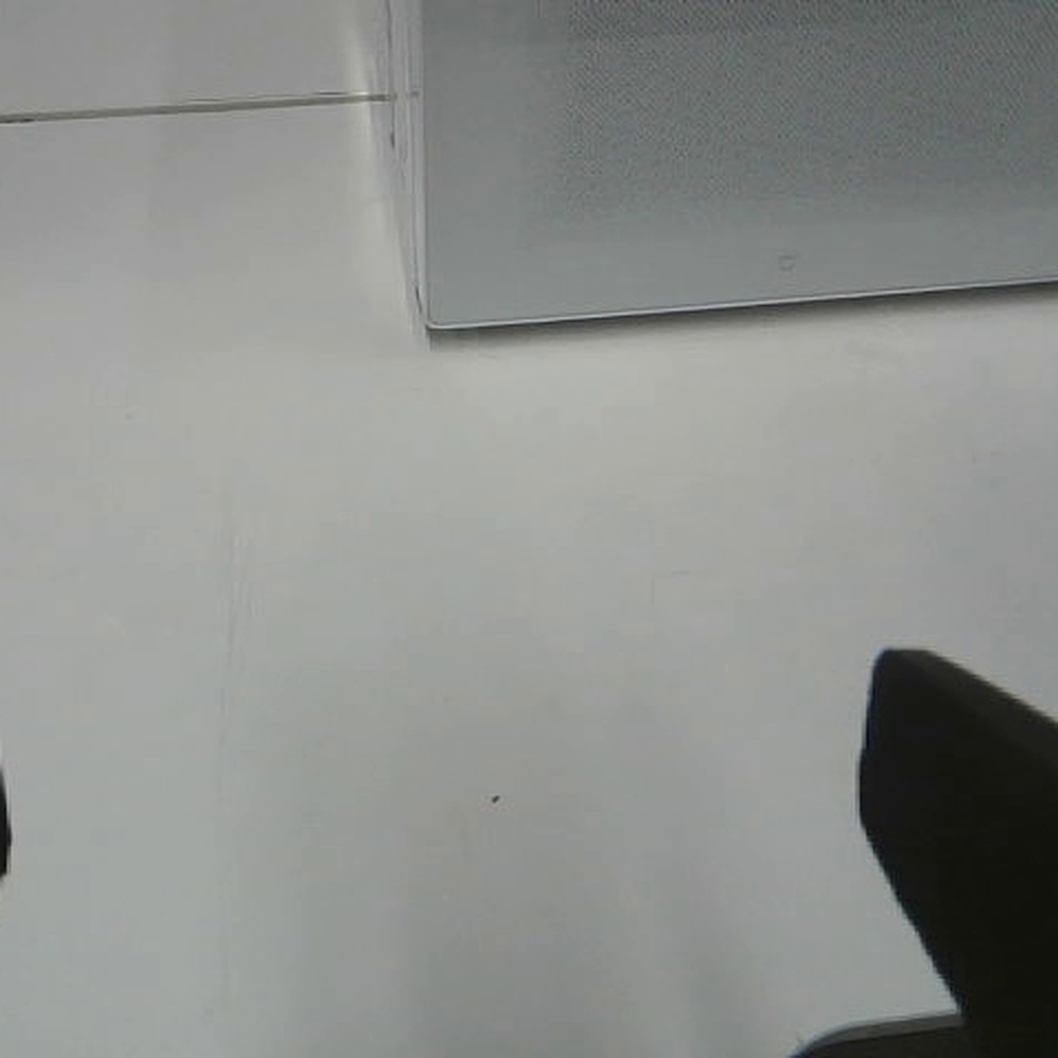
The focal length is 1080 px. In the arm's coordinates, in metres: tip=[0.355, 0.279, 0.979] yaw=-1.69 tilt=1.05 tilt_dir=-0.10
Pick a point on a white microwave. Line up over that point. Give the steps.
White microwave: at (607, 155)
Going straight down, the gripper lands: below the image
Error right in the image ≈ 0.071 m
Error up in the image ≈ 0.352 m
Image right, in the arm's axes = (cos(yaw), sin(yaw)) = (cos(-1.69), sin(-1.69)) = (-0.119, -0.993)
Image up, in the arm's axes = (-sin(yaw), cos(yaw)) = (0.993, -0.119)
Move = error right × image right + error up × image up = 0.071 × (-0.119, -0.993) + 0.352 × (0.993, -0.119) = (0.341, -0.112) m
Goal = tip + move = (0.355, 0.279) + (0.341, -0.112) = (0.696, 0.167) m
Length of the move = √(0.341² + (-0.112)²) = 0.359 m
Lined up before the move (within 0.02 m)? 0.359 ≥ 0.02, so no
